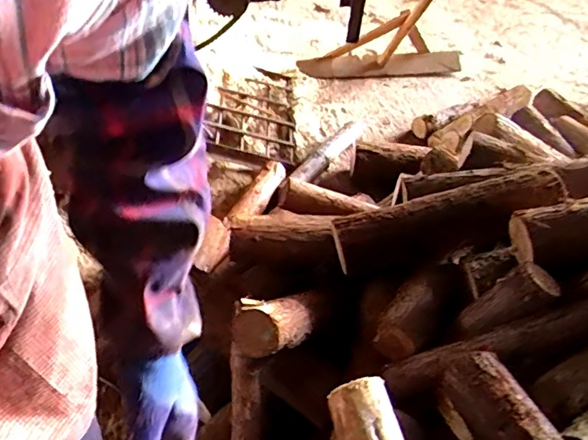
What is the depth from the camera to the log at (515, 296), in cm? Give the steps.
Opposite edges: (458, 329), (555, 280)
Physical size across the line of sight ≈ 20.5 cm
Apparent size = √((555 − 458)² + (329 − 280)²) = 109 px
Focal length ≈ 490 px
Depth = focal length × physical size / apparent size = 490 × 20.5 / 109 = 92.2 cm
